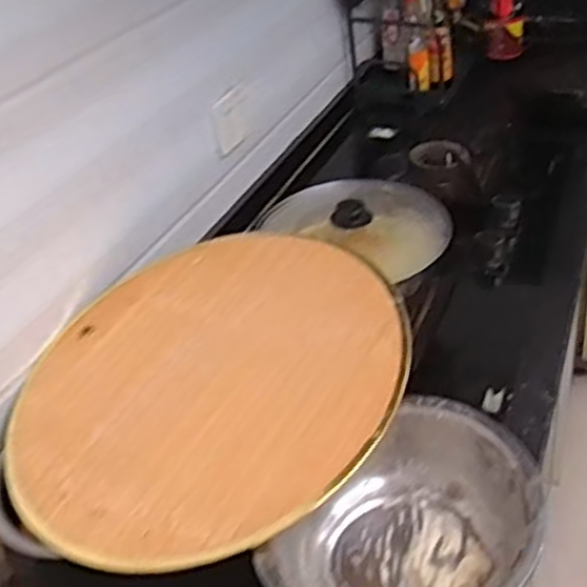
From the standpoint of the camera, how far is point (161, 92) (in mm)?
1139

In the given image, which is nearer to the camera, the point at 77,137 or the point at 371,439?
the point at 371,439

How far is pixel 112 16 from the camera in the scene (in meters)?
1.03

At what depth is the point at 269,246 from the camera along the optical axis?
3.352 feet

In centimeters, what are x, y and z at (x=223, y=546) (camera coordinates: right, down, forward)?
(-6.0, 23.4, 74.9)

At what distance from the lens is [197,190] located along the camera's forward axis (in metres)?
1.26

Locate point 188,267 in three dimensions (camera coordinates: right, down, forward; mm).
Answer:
(-134, -37, 1065)

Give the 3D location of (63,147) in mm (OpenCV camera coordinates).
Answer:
(-277, -183, 997)

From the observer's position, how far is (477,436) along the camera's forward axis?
826 millimetres

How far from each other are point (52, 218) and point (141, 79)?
246 mm

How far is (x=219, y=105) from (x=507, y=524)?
0.83m

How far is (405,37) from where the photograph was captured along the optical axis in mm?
1745

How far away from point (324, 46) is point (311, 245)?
85.5 cm

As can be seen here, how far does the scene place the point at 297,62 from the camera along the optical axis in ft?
5.57

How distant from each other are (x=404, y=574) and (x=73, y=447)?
1.267 feet

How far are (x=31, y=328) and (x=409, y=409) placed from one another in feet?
1.53

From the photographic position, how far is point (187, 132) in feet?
3.98

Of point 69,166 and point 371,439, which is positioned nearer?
point 371,439

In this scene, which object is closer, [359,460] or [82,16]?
[359,460]

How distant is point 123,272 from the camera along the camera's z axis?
1126 millimetres

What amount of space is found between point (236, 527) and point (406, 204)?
0.55 m
